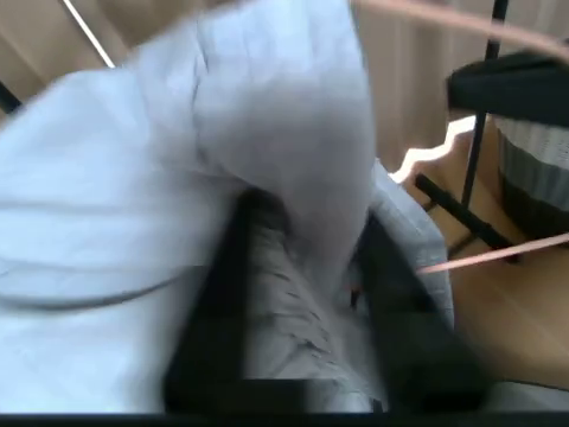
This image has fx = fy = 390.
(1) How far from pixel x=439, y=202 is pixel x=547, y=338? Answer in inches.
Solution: 17.5 inches
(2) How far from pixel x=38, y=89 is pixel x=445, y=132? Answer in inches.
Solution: 41.3 inches
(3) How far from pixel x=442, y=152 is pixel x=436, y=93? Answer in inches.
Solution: 10.1 inches
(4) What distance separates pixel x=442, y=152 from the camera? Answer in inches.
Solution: 49.0 inches
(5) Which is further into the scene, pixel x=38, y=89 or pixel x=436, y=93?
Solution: pixel x=436, y=93
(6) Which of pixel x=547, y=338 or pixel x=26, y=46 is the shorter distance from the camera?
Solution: pixel x=26, y=46
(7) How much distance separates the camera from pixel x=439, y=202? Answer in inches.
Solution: 46.4 inches
